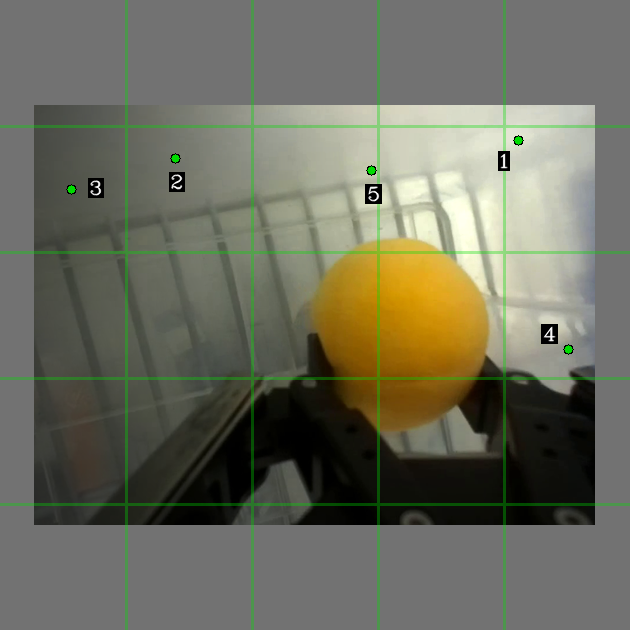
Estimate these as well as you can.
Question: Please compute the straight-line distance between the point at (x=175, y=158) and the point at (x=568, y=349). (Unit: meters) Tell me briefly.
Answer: 0.201 metres

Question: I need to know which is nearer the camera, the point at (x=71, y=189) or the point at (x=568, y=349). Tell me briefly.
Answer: Looks like the point at (x=71, y=189).

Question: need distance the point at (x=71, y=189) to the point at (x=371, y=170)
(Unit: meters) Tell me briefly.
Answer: Somewhere around 0.116 metres.

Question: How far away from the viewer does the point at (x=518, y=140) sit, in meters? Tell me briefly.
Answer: Around 0.191 metres.

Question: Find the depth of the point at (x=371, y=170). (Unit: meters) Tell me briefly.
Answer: 0.185 metres or so.

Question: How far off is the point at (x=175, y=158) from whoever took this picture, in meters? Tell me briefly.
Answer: Around 0.145 metres.

